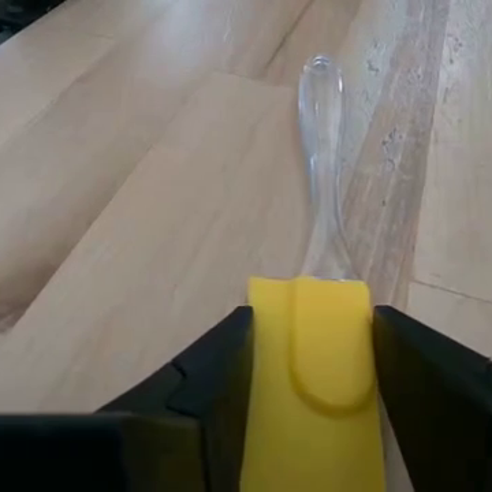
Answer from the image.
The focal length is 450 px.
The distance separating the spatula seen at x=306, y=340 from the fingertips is 9 millimetres.
